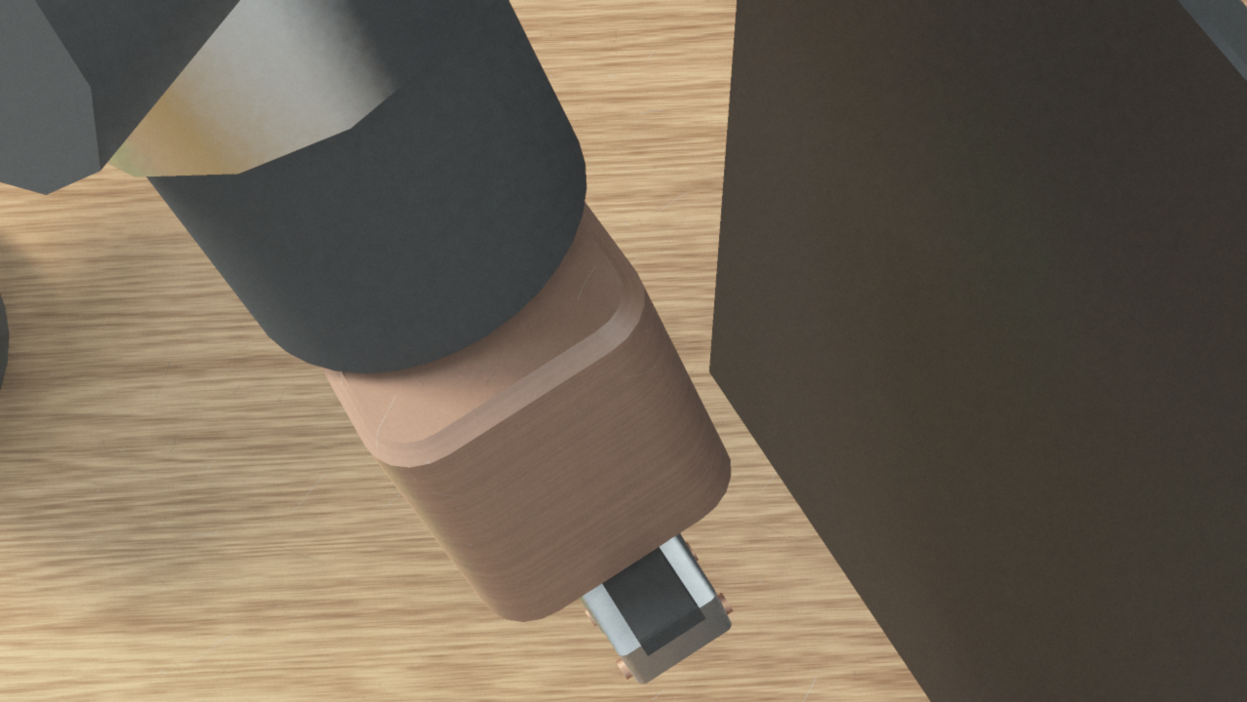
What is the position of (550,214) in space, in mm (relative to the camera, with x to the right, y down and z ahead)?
(-12, -23, 358)

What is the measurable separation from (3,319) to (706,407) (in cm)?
26.6

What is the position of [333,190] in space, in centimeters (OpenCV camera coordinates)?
(-4.4, -2.5, 32.4)

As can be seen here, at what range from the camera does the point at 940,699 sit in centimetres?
58.6

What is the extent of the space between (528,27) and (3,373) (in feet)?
0.821

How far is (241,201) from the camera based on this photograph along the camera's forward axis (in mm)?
326

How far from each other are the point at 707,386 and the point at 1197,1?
0.493 m

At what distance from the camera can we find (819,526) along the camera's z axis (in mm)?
613

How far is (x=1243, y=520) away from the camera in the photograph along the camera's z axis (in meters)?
0.369

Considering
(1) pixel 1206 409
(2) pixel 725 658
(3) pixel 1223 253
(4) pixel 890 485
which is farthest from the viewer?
(2) pixel 725 658

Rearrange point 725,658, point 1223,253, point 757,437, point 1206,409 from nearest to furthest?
point 1223,253, point 1206,409, point 757,437, point 725,658

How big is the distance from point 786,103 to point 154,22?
24.2 centimetres

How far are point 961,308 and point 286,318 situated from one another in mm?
152

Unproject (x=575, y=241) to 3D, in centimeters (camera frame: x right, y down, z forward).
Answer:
(-0.8, -1.9, 37.0)

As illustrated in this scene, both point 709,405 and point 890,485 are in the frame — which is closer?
point 890,485

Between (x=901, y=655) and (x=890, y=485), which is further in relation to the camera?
(x=901, y=655)

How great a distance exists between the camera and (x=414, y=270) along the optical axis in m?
0.343

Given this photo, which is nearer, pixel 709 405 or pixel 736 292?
pixel 736 292

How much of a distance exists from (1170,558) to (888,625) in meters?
0.199

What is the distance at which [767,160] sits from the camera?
0.504 m

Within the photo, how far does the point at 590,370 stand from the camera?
1.177 ft

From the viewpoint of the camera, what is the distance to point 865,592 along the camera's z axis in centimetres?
60.2

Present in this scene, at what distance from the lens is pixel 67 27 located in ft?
0.780
